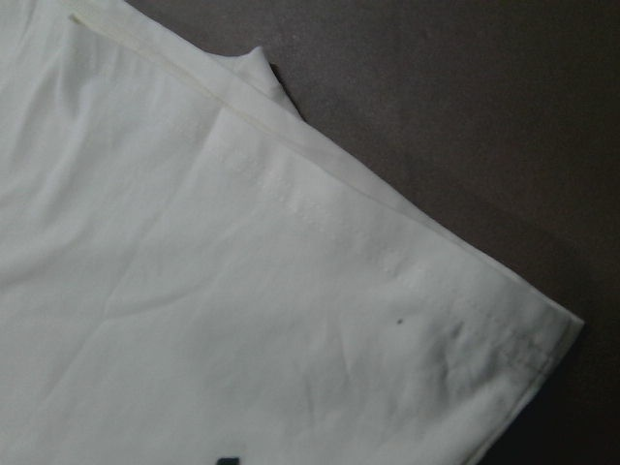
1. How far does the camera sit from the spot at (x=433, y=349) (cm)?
15.4 cm
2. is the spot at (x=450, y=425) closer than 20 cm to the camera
yes
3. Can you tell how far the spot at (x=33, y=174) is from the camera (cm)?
24.3 cm
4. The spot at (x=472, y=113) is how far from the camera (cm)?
16.4 cm
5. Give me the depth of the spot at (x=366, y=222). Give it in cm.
17.0 cm
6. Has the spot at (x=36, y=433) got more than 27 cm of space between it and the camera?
no
